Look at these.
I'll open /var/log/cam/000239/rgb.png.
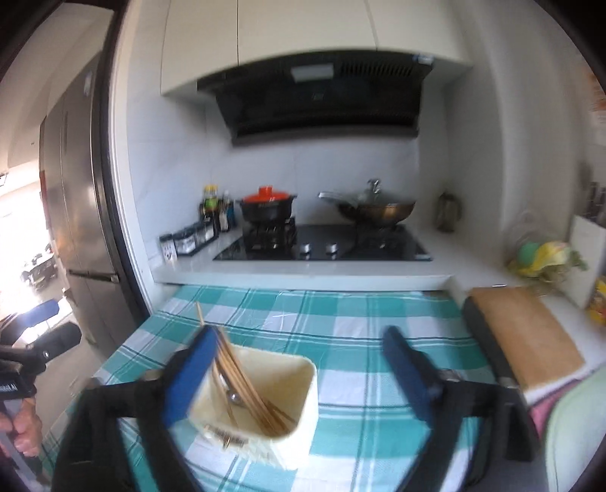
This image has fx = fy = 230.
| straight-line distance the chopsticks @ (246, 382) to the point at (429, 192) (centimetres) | 113.1 |
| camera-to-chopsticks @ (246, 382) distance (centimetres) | 28.8 |
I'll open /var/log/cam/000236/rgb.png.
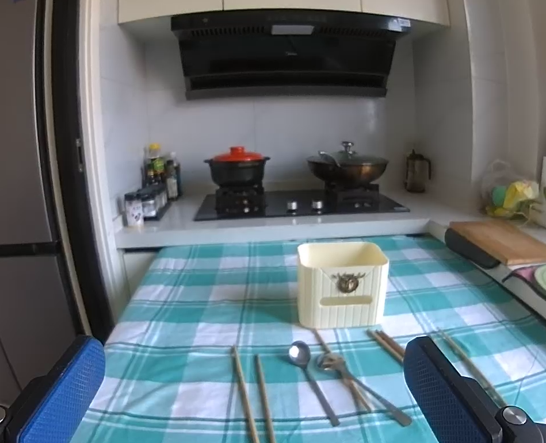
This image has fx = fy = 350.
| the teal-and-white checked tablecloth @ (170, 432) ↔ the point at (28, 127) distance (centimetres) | 96.6 |
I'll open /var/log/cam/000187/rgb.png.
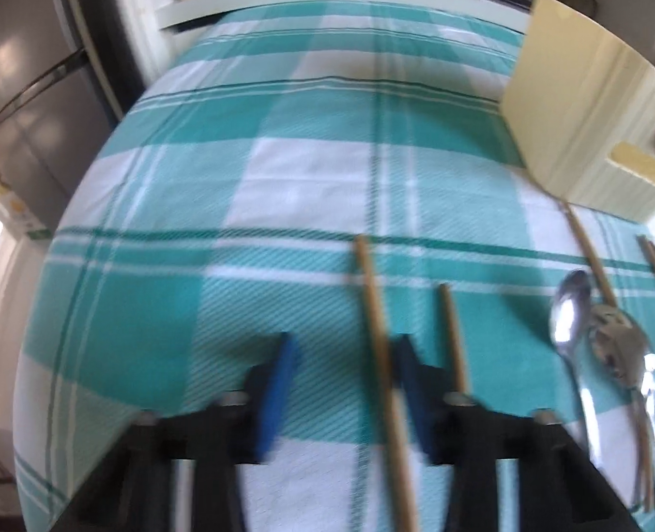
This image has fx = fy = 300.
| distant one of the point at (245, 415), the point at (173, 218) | point at (173, 218) |
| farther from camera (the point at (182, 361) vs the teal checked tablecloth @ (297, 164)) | teal checked tablecloth @ (297, 164) |
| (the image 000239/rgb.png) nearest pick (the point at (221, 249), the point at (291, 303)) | point at (291, 303) |
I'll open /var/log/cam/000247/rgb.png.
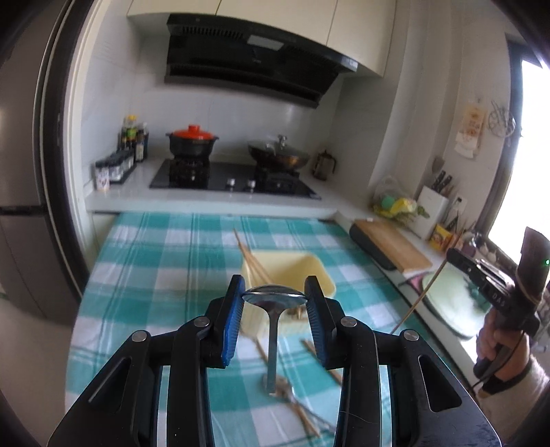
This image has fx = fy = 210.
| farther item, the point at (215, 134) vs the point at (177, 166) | point at (215, 134) |
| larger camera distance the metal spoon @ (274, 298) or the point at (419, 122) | point at (419, 122) |
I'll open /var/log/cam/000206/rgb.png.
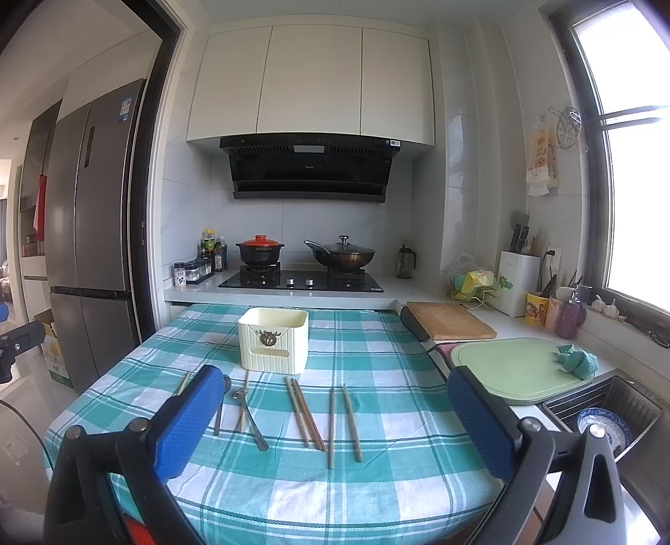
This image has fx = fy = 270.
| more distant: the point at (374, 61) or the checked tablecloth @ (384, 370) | point at (374, 61) |
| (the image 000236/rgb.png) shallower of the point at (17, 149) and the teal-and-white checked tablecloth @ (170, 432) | teal-and-white checked tablecloth @ (170, 432) |
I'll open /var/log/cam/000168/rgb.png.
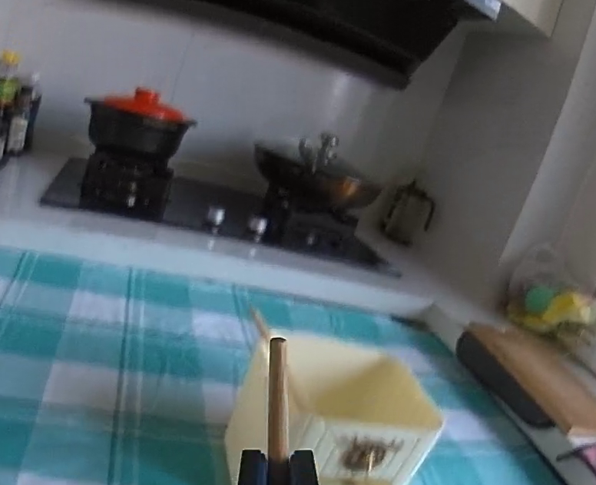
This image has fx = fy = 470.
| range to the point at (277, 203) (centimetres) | 111.7 |
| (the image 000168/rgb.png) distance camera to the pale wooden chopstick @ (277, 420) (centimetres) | 12.7 |
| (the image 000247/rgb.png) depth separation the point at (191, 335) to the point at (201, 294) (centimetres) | 37.4 |
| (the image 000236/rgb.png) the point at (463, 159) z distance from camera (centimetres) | 122.0 |
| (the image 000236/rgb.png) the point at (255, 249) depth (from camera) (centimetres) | 103.8 |
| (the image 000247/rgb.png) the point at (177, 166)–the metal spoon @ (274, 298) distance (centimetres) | 89.5 |
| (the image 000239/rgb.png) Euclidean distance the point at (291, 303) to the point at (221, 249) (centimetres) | 44.8 |
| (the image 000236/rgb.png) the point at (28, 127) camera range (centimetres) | 87.2 |
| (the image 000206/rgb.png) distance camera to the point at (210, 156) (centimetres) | 146.0 |
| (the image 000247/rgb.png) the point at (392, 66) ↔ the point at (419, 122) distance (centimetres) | 34.1 |
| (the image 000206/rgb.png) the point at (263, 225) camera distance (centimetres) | 159.6 |
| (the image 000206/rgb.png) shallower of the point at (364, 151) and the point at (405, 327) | point at (405, 327) |
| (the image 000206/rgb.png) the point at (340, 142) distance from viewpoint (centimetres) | 118.6 |
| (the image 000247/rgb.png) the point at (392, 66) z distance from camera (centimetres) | 73.6 |
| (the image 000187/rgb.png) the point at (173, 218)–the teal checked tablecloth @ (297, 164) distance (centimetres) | 8.2 |
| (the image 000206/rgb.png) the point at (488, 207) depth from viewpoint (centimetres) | 106.1 |
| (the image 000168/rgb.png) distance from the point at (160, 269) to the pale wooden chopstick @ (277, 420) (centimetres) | 66.6 |
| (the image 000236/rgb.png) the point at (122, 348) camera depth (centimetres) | 56.4 |
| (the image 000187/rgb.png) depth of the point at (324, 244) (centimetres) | 14.8 |
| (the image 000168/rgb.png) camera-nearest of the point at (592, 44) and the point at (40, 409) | point at (40, 409) |
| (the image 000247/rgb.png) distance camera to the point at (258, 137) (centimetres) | 119.4 |
